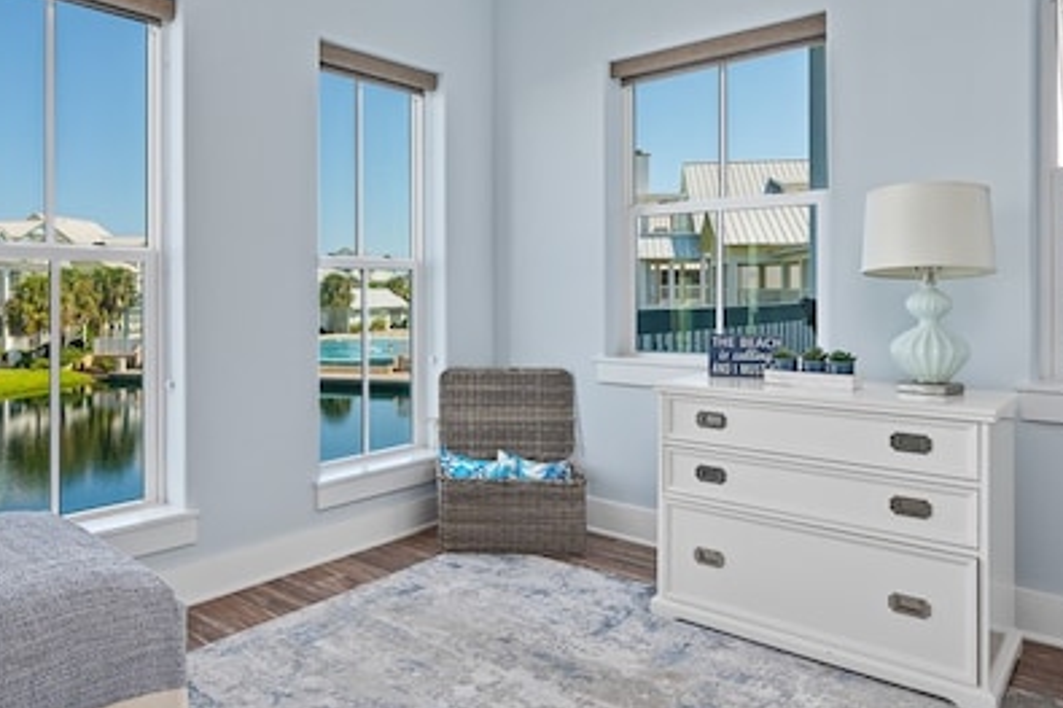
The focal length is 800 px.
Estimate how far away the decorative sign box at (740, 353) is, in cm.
295.9
